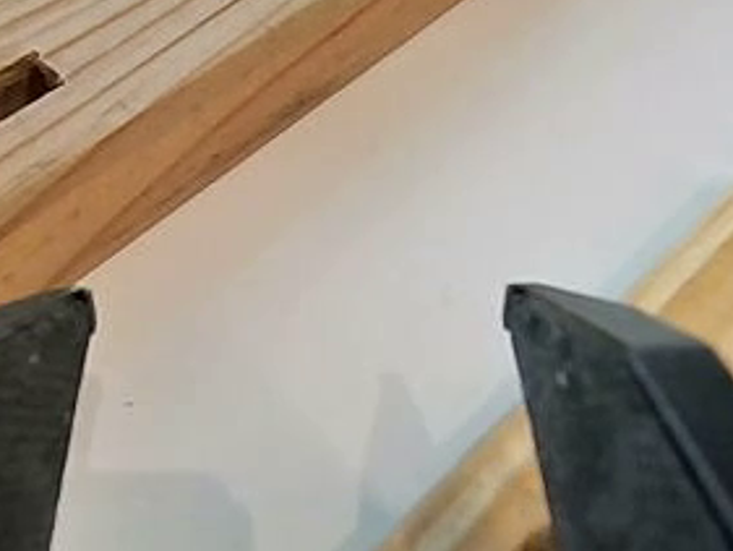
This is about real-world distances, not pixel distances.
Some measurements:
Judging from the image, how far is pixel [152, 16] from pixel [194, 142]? Looks like 2.7 cm.
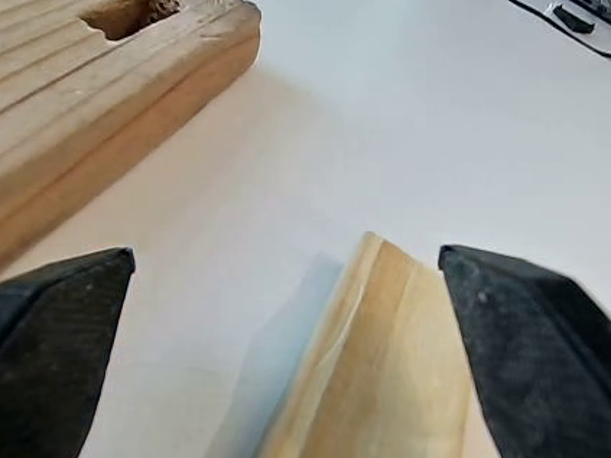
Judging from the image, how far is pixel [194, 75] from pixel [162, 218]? Looks like 5.0 cm.
